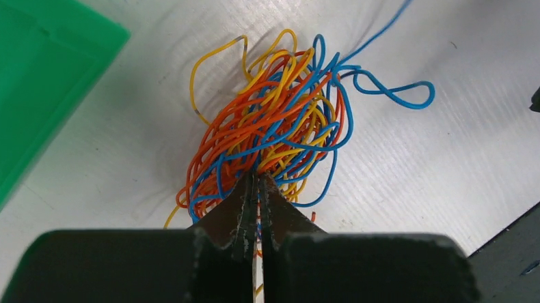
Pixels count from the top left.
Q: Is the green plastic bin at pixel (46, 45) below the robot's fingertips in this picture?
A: no
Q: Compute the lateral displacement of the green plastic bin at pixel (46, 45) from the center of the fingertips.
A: left by 6.6 cm
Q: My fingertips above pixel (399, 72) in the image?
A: no
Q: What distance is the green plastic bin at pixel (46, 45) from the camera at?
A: 9.3 cm
